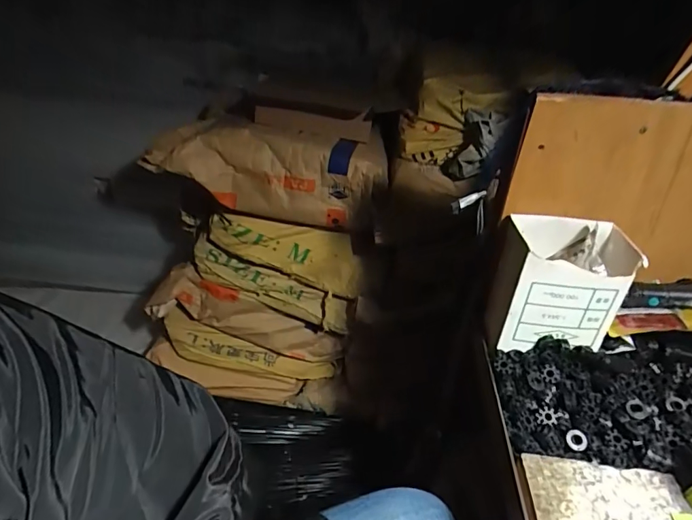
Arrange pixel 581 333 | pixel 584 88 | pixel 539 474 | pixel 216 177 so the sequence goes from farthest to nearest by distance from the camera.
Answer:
pixel 216 177 > pixel 581 333 > pixel 584 88 > pixel 539 474

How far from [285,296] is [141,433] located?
3.056ft

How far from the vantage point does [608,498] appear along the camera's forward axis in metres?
0.374

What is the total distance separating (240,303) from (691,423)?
1.015 meters

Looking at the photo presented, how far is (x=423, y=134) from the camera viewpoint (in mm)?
1005

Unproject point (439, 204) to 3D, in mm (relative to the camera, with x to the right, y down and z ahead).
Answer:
(198, -118, 942)

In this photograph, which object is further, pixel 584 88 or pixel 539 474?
pixel 584 88

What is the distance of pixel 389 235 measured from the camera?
1.023m

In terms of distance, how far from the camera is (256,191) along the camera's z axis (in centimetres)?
101.3

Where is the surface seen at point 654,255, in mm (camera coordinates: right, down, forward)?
(368, -5, 529)

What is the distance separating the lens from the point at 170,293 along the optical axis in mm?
1247

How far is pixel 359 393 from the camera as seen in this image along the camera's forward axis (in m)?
1.276

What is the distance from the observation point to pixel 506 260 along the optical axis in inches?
21.98

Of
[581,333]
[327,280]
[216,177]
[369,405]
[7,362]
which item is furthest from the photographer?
[369,405]

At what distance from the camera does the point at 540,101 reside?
452mm

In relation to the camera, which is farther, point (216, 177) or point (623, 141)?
point (216, 177)

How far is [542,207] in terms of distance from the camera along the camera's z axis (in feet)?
1.694

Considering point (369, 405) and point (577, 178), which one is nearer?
point (577, 178)

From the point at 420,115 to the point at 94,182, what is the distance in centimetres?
134.8

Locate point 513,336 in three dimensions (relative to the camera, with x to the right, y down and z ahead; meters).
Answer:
(0.193, 0.088, 0.512)

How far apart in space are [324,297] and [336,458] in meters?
0.398

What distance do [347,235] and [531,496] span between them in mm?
765

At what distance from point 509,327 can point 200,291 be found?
3.050ft
